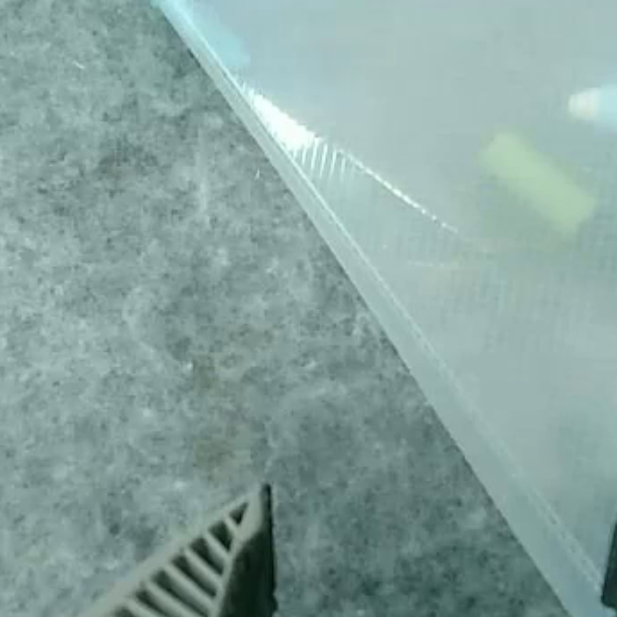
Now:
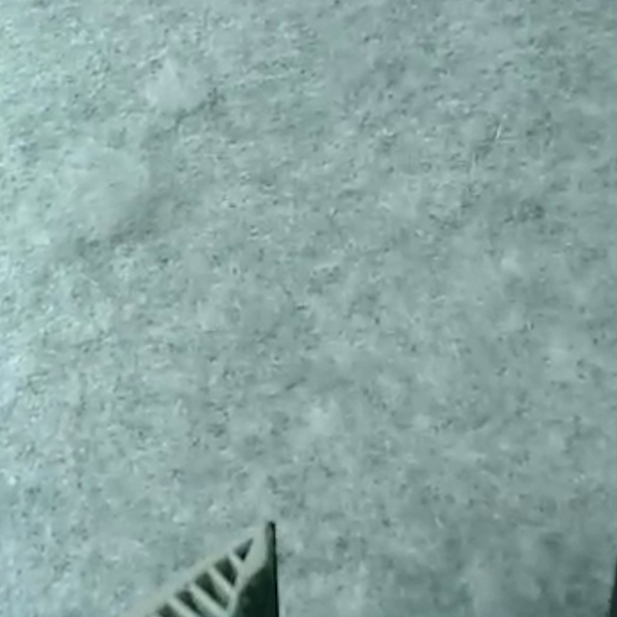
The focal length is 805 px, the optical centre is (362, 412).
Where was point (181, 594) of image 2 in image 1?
on the gripper
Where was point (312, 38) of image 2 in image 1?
out of view
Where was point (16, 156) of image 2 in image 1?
out of view
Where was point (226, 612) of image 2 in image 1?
on the gripper
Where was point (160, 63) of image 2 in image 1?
out of view
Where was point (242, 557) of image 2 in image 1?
on the gripper
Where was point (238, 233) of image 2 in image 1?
out of view
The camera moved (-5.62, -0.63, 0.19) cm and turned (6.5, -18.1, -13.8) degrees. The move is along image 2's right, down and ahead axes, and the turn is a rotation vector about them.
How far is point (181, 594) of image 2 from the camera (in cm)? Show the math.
Same point in image 1: it moves with the camera, so can't triangulate
Depth by eye ≈ 10.9 cm
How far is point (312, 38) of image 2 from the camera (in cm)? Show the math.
Same point in image 1: out of view, so can't triangulate
Depth by eye ≈ 25.6 cm
